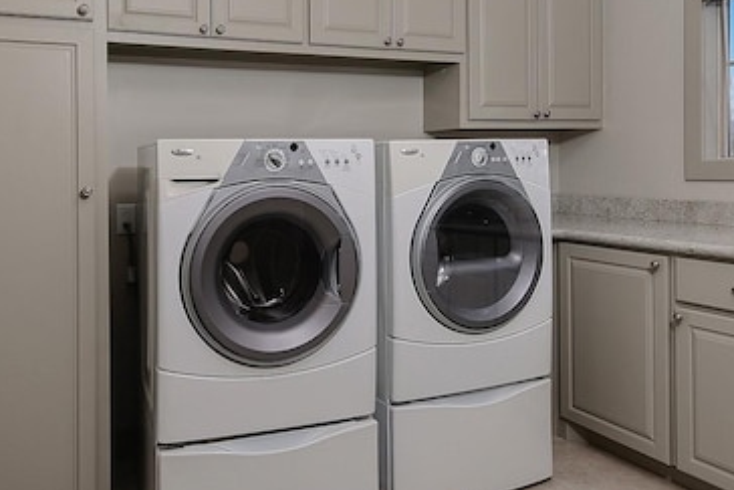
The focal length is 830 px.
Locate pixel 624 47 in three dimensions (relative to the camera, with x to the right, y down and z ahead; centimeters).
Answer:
(116, -89, 358)

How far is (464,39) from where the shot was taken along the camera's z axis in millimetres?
3373

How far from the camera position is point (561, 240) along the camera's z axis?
3184 mm

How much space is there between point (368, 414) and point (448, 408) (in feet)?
0.97

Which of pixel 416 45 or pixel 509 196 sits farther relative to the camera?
pixel 416 45

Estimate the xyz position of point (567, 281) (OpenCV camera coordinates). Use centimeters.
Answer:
(79, 14, 319)

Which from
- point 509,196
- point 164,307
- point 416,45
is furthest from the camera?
point 416,45

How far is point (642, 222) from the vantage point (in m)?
3.42

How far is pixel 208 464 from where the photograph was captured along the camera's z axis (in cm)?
241

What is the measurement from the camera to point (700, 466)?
265 cm

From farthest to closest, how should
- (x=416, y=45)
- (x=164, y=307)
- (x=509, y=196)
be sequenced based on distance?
(x=416, y=45) > (x=509, y=196) > (x=164, y=307)

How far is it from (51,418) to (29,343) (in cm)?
23

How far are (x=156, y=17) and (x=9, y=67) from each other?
603mm

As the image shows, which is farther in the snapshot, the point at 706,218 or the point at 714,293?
the point at 706,218

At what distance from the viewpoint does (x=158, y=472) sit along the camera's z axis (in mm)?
2396

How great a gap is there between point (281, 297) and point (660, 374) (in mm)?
1309

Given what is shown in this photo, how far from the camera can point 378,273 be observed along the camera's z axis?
105 inches

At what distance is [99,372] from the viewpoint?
2.62 metres

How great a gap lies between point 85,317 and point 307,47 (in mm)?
1244

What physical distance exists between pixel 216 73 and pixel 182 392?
1.49 m

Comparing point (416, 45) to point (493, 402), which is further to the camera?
point (416, 45)

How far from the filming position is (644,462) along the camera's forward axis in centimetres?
298

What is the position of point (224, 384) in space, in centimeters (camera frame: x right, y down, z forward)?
(-39, 38, 240)
